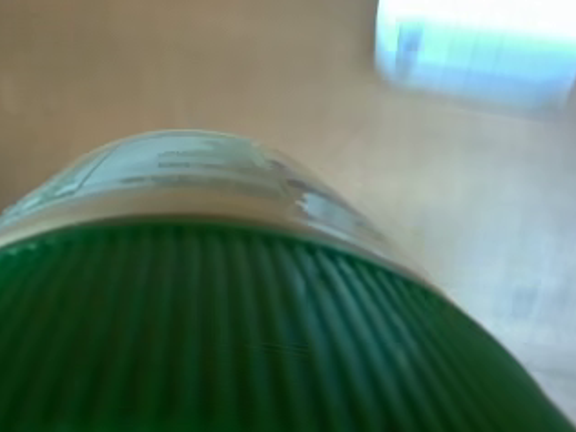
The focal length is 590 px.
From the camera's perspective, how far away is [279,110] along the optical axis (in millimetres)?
335

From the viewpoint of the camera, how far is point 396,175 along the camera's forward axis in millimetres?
318

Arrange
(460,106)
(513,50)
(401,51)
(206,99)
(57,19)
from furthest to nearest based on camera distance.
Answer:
(57,19) → (206,99) → (460,106) → (401,51) → (513,50)

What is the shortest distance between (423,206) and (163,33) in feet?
0.611

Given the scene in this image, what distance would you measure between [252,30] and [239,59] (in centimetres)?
1.9

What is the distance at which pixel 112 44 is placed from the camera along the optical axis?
364 millimetres

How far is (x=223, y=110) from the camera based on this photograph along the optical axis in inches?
13.44

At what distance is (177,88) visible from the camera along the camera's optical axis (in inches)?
13.74

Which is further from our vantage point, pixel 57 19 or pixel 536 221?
pixel 57 19

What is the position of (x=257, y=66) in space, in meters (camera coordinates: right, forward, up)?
(-0.018, 0.343, 0.087)

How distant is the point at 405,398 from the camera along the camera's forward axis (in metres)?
0.066

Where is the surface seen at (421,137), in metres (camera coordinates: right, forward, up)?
(0.067, 0.320, 0.041)

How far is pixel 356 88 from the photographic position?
0.331 metres

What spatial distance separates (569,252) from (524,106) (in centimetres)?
7.4

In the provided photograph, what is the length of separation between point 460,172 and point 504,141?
0.084 ft

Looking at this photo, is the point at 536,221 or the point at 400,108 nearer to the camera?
the point at 536,221

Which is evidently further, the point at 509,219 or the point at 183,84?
the point at 183,84

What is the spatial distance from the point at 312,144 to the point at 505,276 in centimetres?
11.4

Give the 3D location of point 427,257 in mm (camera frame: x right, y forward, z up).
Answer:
(67, 307, -20)

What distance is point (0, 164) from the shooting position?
0.361 metres

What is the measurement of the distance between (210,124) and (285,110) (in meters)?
0.044

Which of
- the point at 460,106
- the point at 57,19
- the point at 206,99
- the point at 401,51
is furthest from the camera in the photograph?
the point at 57,19

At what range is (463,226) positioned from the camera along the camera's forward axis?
0.308 meters
